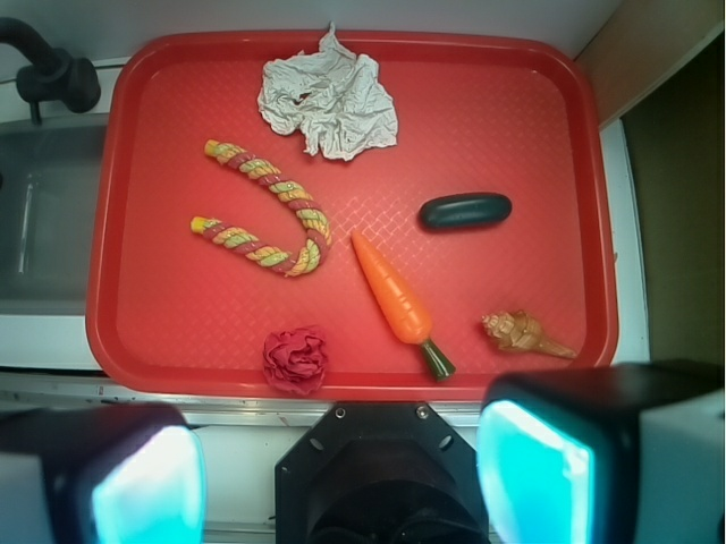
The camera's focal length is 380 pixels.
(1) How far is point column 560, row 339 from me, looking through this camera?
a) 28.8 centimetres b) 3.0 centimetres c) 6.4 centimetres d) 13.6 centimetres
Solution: a
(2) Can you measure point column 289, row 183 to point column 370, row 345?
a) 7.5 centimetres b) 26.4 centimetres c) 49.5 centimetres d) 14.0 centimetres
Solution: d
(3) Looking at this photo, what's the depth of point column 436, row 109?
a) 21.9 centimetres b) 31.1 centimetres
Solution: b
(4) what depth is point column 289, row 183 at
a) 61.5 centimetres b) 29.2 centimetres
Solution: b
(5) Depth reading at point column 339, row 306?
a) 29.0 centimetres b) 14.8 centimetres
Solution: a
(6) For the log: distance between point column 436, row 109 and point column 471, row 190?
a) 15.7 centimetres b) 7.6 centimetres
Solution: b
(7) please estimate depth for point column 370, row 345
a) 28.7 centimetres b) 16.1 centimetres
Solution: a
